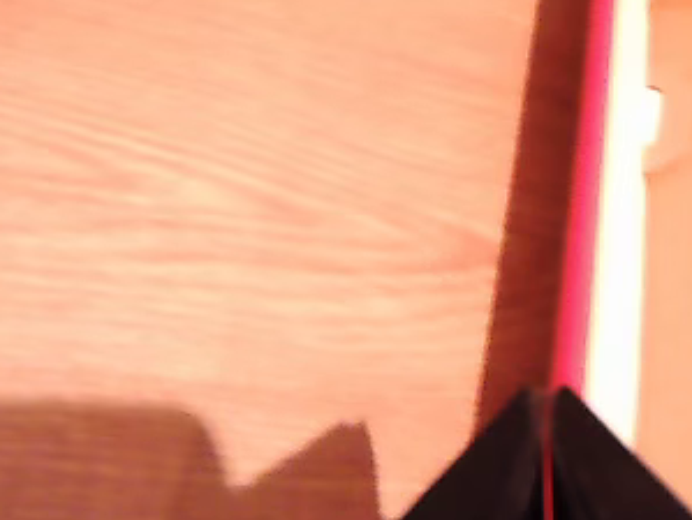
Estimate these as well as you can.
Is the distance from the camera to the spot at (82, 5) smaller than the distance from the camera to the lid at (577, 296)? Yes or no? no
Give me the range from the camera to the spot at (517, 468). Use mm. 107mm.
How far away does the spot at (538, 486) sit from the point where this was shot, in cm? Roughly 11cm from the viewpoint.
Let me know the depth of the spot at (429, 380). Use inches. I'd estimate 11in.
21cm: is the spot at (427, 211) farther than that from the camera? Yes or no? yes
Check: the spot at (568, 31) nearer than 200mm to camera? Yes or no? no
